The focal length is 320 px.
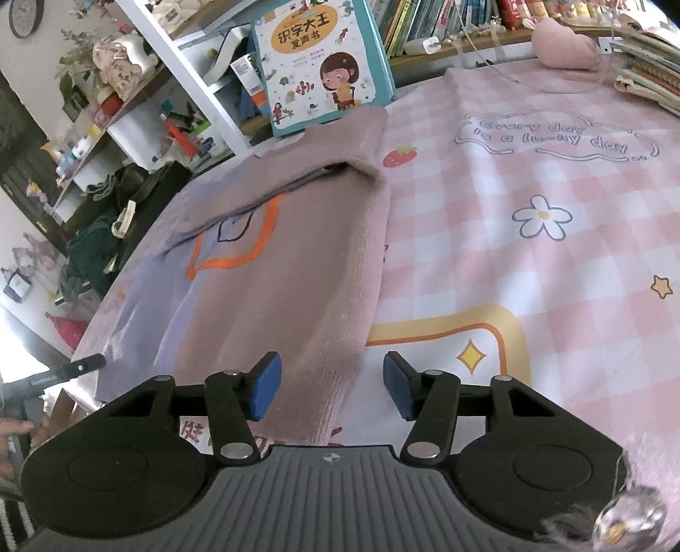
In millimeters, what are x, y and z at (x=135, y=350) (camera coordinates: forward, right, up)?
(294, -211, -73)

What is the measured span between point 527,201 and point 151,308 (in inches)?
15.69

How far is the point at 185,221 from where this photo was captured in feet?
1.456

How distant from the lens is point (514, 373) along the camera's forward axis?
0.427ft

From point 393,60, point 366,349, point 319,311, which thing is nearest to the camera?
point 366,349

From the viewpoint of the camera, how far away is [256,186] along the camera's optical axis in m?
0.373

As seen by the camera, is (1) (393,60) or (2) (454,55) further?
(1) (393,60)

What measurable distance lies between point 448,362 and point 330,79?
1.617 ft

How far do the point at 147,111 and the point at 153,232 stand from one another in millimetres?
581

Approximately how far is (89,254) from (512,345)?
33.98 inches

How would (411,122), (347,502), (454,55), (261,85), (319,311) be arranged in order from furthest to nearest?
(261,85) → (454,55) → (411,122) → (319,311) → (347,502)

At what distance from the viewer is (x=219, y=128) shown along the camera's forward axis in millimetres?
618

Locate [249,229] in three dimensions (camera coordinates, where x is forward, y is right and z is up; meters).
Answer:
(0.337, -0.088, 0.058)

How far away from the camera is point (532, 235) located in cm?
16.9

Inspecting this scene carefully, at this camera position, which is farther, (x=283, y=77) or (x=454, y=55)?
(x=283, y=77)

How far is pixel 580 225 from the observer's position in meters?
0.155

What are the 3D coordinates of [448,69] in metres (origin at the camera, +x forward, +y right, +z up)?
(0.402, 0.191, 0.347)

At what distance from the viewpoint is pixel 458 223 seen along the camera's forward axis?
0.208 m

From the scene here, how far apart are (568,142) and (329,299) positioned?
0.822ft

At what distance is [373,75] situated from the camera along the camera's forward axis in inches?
16.51

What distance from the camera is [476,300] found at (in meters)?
0.166

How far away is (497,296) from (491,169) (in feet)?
0.416

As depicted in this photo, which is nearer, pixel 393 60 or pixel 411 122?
pixel 411 122
